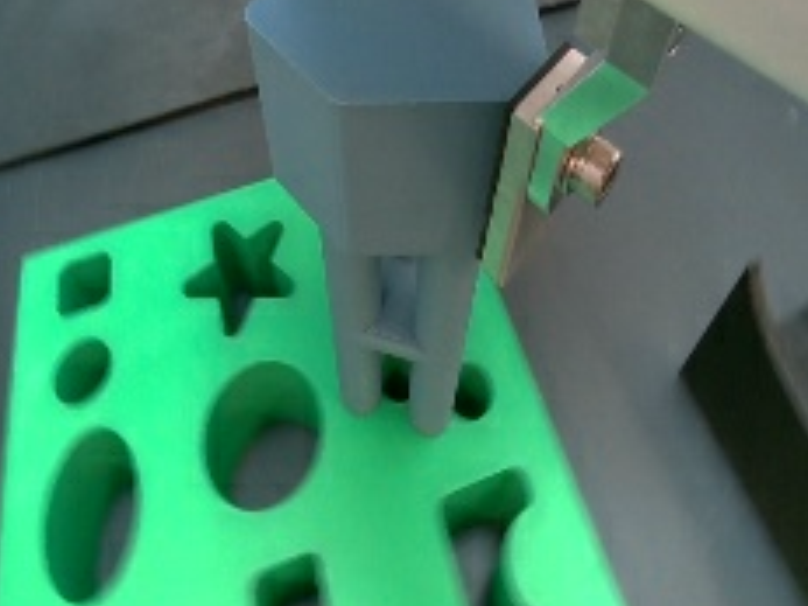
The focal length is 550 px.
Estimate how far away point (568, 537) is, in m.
0.216
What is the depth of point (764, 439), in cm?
25.2
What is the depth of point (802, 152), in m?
0.375
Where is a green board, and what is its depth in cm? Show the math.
Location: (155, 359)
Edge pixels: (8, 444), (557, 444)
Size in pixels = 557 - 8 = 549 px
Physical size: about 23.9 cm
Depth = focal length * physical size / size in pixels = 550 * 23.9 / 549 = 23.9 cm
